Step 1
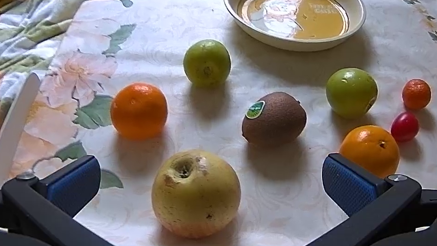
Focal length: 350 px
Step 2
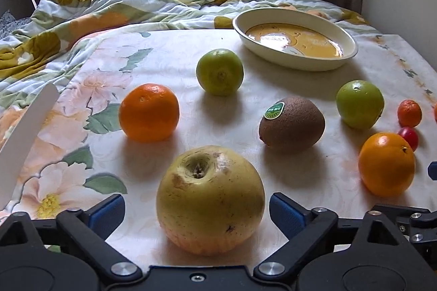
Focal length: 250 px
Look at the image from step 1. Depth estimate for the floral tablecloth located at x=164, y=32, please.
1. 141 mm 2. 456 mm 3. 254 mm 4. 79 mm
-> 2
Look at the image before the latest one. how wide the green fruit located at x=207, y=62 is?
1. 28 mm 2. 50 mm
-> 2
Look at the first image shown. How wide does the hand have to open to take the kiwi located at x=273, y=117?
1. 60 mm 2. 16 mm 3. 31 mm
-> 1
